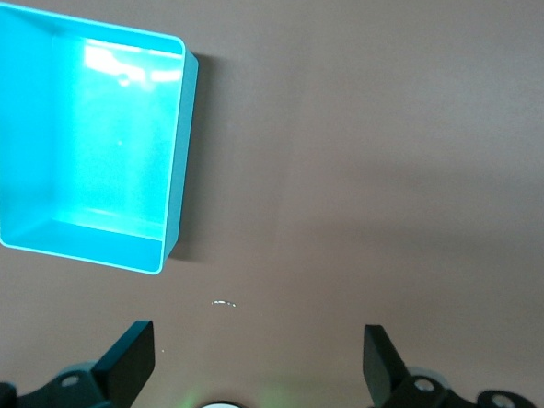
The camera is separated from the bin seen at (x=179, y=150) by 52.2 cm.
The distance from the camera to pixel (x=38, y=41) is 51.9 cm.
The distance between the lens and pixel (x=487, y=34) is 50.5 cm.
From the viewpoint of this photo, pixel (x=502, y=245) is 58.0 cm away.
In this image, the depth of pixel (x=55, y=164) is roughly 59.0 cm.
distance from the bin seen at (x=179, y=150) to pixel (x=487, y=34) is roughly 47.6 cm
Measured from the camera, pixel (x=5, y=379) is 70.3 cm away.
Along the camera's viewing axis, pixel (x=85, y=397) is 10.0 cm out.
